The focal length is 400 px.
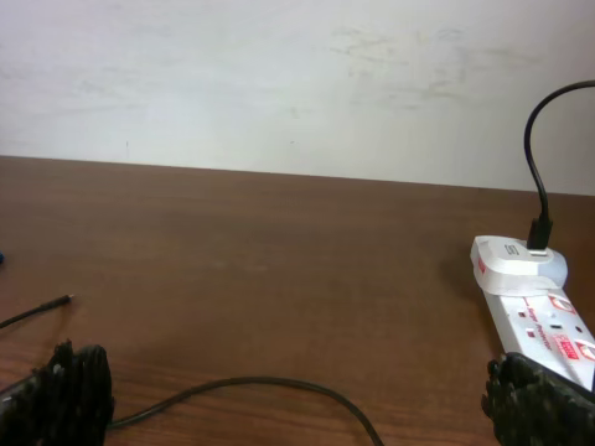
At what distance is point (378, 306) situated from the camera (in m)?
0.368

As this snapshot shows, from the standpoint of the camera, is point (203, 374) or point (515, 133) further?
point (515, 133)

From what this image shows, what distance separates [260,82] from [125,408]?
0.445m

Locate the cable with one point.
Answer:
(248, 380)

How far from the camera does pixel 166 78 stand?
587mm

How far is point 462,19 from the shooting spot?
497mm

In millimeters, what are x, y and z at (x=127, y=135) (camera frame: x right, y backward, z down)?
(-270, -641, -139)

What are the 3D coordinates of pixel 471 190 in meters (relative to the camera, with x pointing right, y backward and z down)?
(0.260, -0.593, -0.049)

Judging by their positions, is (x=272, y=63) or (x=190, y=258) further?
(x=272, y=63)

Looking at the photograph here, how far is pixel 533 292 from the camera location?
33.7 centimetres

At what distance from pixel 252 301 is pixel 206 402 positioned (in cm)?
10.8

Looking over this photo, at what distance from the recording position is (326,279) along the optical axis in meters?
0.402

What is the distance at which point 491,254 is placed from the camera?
345mm

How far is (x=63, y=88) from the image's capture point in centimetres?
61.6

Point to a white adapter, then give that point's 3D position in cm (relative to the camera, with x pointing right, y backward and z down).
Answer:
[513, 258], at (18.4, -33.7, 3.0)

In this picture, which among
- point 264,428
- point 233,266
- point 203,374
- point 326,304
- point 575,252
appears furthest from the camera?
point 575,252

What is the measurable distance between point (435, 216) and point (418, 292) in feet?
0.551

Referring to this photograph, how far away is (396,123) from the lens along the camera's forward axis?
572mm

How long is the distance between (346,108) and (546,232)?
1.068 feet
